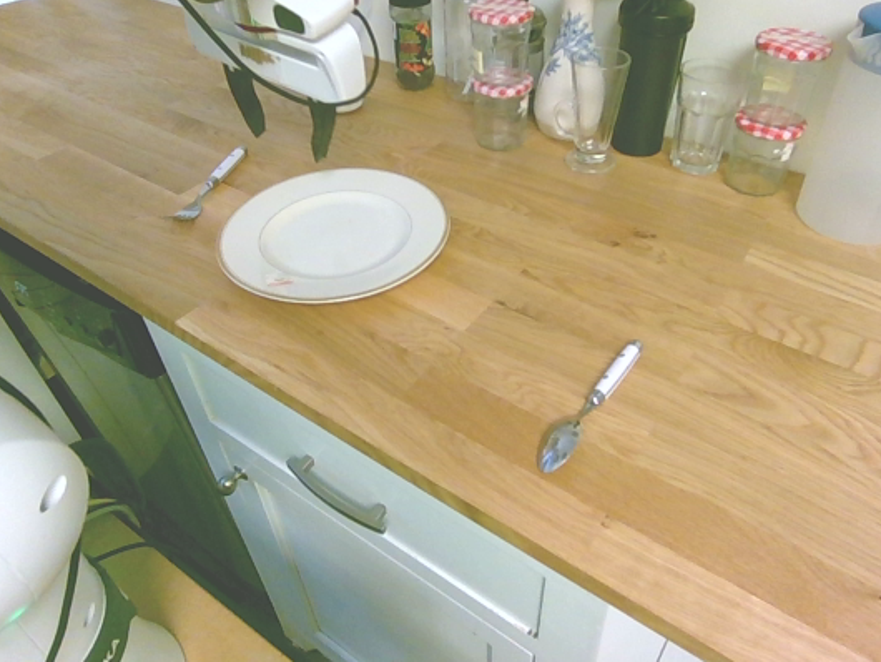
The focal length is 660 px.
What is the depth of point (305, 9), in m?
0.58
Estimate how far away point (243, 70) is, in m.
0.70
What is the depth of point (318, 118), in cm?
68.8
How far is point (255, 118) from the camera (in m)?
0.74
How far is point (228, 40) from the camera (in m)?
0.66
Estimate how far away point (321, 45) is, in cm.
59.6
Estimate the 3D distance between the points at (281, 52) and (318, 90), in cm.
4.8
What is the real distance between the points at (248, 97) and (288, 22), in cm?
16.3
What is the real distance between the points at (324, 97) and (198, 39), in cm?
15.7
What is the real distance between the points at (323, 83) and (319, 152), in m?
0.10
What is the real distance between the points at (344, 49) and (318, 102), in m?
0.08
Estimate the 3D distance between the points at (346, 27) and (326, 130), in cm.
13.0
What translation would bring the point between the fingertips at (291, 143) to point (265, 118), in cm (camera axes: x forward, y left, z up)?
0.3, 3.2, 2.9
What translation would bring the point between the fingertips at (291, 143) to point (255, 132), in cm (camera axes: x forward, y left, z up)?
-0.1, 4.2, 1.3
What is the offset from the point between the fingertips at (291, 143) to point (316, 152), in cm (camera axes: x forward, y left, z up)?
-3.0, -3.6, -1.5
